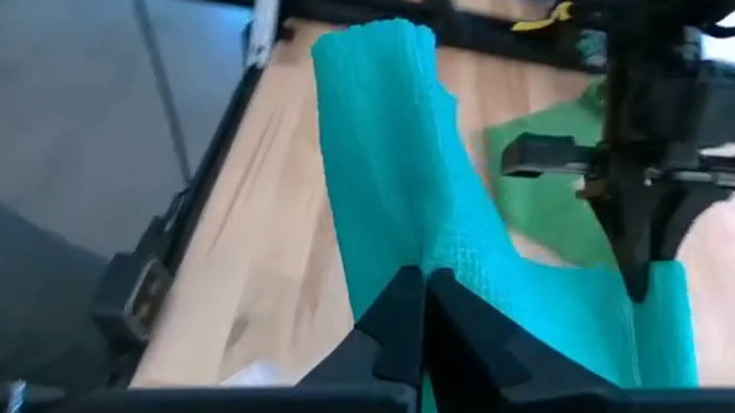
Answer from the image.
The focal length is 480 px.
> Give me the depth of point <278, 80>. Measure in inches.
About 20.9 inches
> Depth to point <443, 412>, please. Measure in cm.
About 8.7 centimetres
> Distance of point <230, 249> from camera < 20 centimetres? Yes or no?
No
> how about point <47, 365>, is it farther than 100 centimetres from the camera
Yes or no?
No
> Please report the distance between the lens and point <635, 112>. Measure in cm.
About 27.0 centimetres
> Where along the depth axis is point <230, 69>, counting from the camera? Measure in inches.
About 65.7 inches
